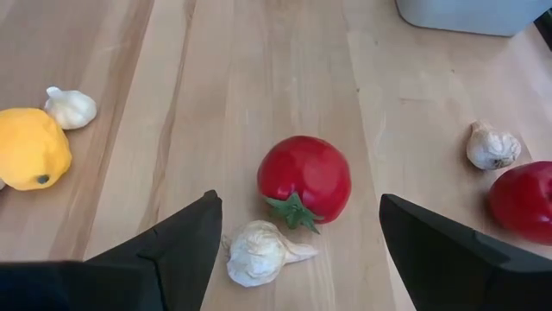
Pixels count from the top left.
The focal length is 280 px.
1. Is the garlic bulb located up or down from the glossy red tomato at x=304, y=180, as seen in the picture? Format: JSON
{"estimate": "down"}
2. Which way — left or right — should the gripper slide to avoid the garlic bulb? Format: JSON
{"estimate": "right"}
